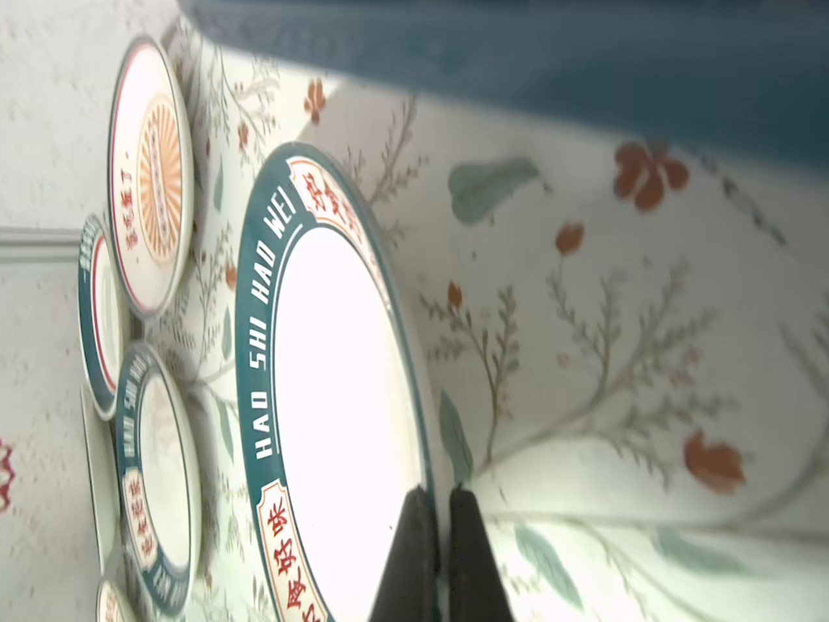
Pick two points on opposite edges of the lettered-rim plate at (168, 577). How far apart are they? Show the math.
True size ~ 20.5 cm
Edges: (143, 342), (174, 614)
Size in pixels = sqrt((174 - 143)**2 + (614 - 342)**2) = 274 px
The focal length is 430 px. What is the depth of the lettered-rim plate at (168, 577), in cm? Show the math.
Distance from the camera = focal length * true size / size in pixels = 430 * 20.5 / 274 = 32.2 cm
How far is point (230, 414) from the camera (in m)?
0.258
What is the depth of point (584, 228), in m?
0.108
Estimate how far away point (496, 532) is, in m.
0.130
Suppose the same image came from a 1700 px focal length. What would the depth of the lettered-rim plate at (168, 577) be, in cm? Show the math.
Distance from the camera = focal length * true size / size in pixels = 1700 * 20.5 / 274 = 127.2 cm
